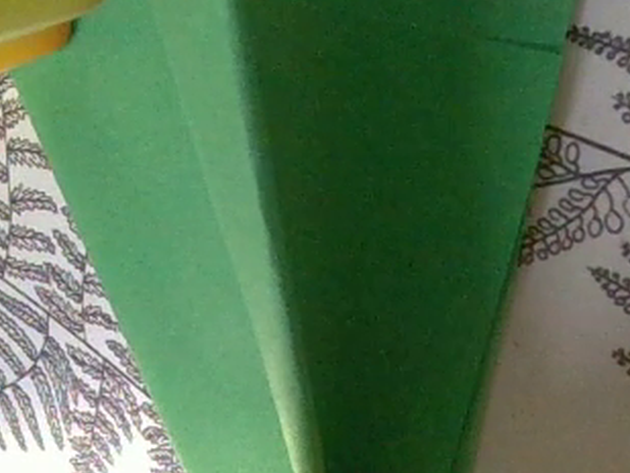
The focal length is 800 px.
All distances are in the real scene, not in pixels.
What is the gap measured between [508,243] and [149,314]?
5.1 cm

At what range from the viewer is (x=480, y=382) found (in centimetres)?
8.2

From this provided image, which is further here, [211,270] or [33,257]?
[33,257]

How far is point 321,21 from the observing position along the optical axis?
0.272ft

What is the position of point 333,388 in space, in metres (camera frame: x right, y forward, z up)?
(0.002, 0.090, -0.017)

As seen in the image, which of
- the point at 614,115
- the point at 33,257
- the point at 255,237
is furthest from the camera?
the point at 33,257

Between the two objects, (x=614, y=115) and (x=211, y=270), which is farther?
(x=211, y=270)

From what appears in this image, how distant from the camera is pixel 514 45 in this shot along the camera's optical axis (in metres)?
0.075

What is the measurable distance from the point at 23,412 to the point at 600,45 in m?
0.103

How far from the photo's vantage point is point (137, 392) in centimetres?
11.2

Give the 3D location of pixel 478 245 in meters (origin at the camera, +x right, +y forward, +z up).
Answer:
(0.016, 0.080, -0.001)

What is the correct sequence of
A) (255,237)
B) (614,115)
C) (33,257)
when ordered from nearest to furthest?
1. (614,115)
2. (255,237)
3. (33,257)

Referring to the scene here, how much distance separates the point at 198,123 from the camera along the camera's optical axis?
9.6cm

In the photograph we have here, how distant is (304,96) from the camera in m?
0.085

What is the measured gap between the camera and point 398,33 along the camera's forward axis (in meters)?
0.080

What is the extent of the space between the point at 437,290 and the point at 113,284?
50 mm

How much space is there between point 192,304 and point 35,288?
3.3cm

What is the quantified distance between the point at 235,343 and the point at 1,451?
5.8 centimetres

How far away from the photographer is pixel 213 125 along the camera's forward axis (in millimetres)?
94

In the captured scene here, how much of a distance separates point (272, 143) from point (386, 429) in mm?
34

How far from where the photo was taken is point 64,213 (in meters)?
0.116

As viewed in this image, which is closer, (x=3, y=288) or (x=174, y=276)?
(x=174, y=276)

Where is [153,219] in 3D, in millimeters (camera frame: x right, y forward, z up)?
(-21, 104, 2)
